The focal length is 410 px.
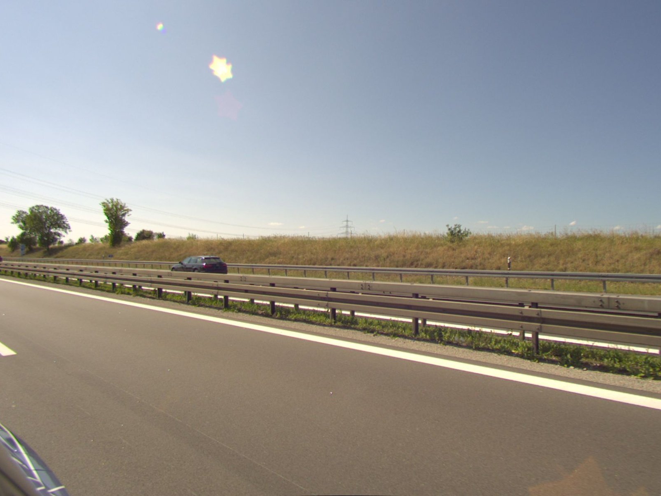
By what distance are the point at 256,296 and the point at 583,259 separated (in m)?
18.0

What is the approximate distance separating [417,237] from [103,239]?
217ft

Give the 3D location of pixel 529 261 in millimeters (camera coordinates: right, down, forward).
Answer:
(10809, 718, 21810)

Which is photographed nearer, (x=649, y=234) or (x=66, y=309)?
(x=66, y=309)

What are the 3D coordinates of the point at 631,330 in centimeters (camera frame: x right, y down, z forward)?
(359, 95, 475)

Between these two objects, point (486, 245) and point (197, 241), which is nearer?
point (486, 245)

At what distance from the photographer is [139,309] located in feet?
38.0

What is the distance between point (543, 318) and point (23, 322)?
10538mm

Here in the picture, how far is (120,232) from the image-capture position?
67.6 meters

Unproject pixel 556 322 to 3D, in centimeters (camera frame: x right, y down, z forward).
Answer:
(298, 95, 531)

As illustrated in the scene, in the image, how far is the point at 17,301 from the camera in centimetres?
1393

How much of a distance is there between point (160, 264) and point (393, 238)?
80.8 ft

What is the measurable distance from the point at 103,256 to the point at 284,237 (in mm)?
35047

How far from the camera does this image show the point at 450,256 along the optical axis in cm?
2541

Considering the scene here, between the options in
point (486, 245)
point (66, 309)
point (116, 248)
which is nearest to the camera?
point (66, 309)

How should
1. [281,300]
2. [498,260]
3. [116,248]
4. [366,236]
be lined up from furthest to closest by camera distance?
[116,248] > [366,236] > [498,260] > [281,300]

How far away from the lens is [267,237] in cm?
4620

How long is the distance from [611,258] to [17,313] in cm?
2343

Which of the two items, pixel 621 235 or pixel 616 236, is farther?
pixel 616 236

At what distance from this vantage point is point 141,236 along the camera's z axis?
66618 millimetres

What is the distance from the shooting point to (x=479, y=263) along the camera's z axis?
76.4 feet

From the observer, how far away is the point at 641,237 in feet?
68.8

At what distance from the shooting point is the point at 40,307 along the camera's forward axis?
12.4 meters
